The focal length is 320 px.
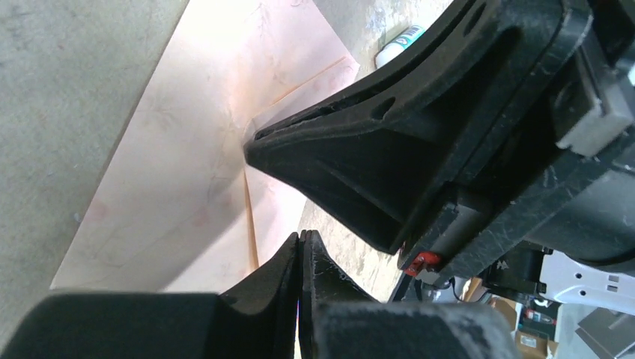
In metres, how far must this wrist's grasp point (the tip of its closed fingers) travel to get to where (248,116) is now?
0.062

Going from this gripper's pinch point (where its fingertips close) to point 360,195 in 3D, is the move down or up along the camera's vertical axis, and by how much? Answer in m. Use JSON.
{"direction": "up", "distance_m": 0.019}

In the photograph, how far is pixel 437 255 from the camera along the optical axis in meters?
0.114

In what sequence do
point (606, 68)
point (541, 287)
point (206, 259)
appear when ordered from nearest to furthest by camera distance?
point (606, 68) < point (206, 259) < point (541, 287)

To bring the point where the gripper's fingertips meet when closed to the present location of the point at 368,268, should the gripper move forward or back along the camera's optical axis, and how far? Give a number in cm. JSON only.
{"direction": "forward", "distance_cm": 15.7}

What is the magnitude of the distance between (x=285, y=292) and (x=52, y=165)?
0.265 feet

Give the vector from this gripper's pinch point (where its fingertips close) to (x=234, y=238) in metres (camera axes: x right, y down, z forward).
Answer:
(-0.035, 0.004, 0.009)

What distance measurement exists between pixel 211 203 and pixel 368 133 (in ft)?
0.257

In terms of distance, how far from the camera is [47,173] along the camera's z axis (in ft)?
0.312

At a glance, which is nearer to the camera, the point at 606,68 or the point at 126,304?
the point at 126,304

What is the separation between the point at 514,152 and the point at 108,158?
0.126 m

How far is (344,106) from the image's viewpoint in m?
0.125

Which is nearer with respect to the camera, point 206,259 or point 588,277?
point 206,259

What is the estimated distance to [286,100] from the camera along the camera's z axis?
17.1 cm

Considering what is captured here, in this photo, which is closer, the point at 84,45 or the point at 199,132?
the point at 84,45

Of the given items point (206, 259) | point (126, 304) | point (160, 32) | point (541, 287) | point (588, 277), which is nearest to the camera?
point (126, 304)

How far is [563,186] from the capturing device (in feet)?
0.234

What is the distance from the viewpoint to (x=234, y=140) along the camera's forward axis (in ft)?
0.486

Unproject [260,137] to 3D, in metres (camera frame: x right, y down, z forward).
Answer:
(-0.029, -0.021, 0.153)

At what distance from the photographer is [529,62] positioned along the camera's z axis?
6.4cm

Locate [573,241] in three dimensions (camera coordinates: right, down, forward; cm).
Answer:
(7.6, 1.8, 9.6)

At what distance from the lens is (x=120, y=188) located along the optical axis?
0.367ft

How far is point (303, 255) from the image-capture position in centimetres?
11.1

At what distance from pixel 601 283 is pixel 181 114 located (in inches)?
17.60

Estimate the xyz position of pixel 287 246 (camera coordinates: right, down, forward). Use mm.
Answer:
(-13, 23, 118)

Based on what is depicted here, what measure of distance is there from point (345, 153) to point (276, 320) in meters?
0.070

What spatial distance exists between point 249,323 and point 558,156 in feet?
0.223
